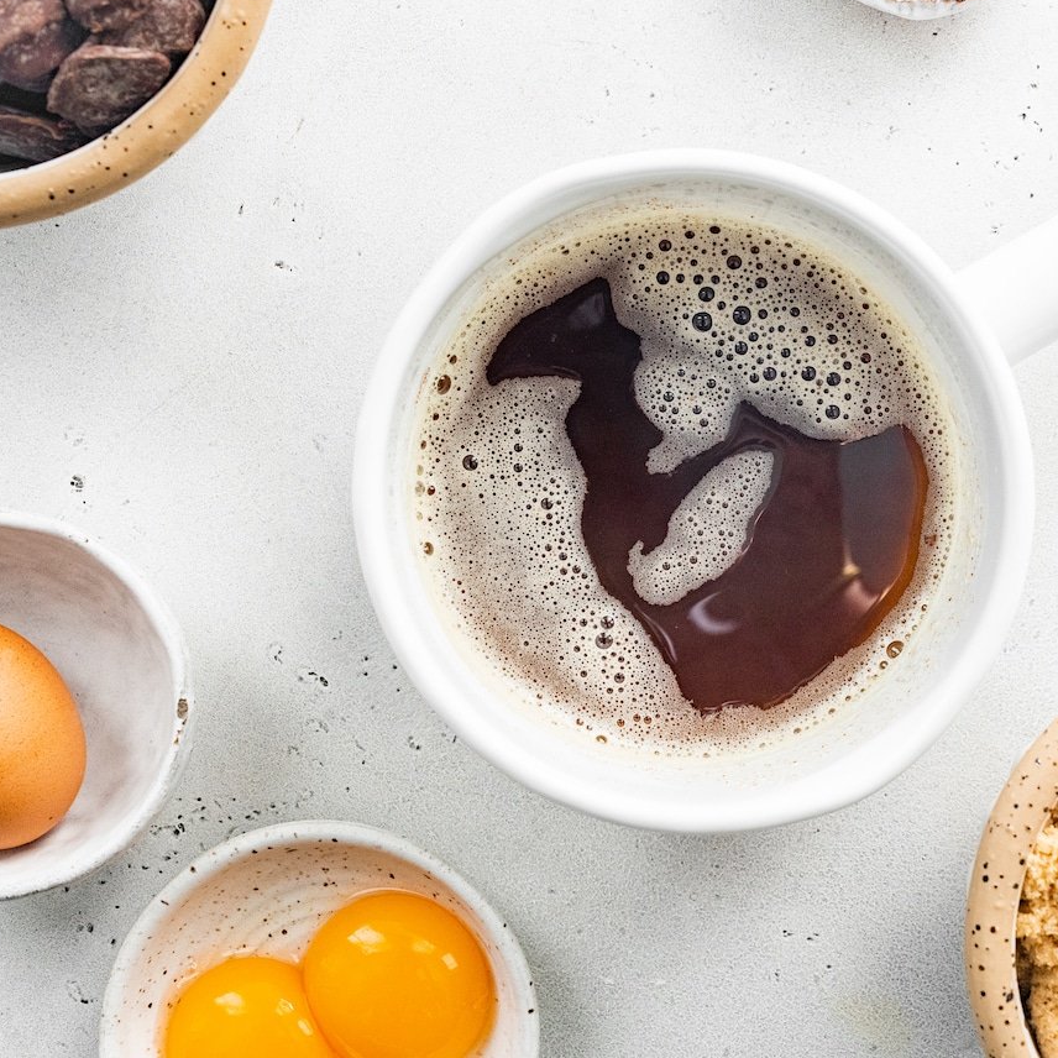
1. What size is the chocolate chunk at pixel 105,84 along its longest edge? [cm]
2.7
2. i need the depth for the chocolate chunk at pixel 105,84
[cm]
42.6
